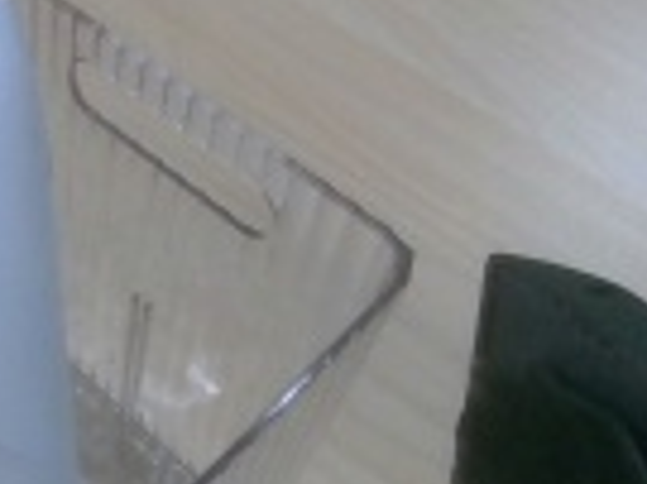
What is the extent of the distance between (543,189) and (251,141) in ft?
0.613

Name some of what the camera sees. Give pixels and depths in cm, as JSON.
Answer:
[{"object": "container", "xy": [289, 213], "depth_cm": 18.6}]

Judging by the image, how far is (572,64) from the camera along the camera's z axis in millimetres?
392

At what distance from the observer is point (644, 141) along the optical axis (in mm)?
375

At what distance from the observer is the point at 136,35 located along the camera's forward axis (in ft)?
1.195

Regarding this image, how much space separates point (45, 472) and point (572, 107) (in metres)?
0.241

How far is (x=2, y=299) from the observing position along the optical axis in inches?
7.46

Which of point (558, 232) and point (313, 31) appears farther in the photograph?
point (313, 31)

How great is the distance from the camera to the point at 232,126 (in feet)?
0.607

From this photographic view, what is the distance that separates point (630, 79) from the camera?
1.287 feet

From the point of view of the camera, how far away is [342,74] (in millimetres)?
369

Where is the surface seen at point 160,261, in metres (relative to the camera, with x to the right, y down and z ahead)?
(-0.035, 0.004, 0.222)

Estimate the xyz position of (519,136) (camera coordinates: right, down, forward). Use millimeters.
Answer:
(61, -34, 366)

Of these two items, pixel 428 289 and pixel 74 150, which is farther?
pixel 428 289

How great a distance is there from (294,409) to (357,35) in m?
0.240

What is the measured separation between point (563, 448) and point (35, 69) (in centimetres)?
13.7

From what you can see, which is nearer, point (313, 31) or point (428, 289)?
point (428, 289)

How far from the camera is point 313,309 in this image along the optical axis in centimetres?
19.7
